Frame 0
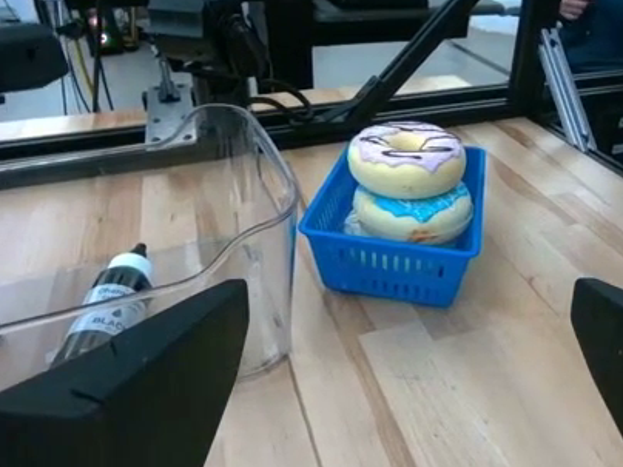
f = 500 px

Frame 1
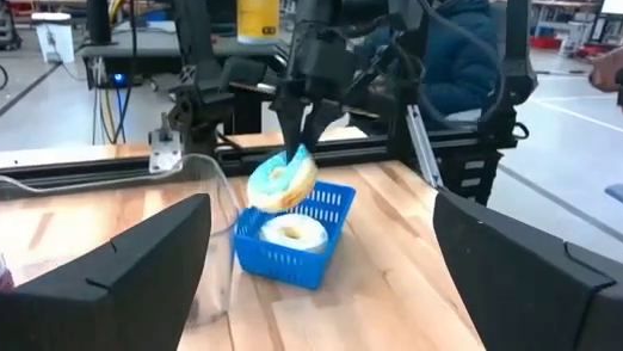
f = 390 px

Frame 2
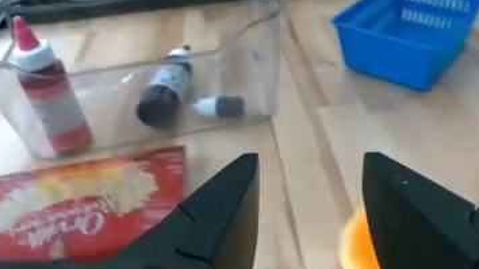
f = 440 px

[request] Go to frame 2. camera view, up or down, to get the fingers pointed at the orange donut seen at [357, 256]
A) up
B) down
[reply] B
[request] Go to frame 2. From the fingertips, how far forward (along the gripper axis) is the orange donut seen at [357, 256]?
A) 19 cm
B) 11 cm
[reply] B
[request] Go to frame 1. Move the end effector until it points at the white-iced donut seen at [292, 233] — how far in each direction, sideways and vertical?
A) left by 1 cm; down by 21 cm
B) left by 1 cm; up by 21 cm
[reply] A
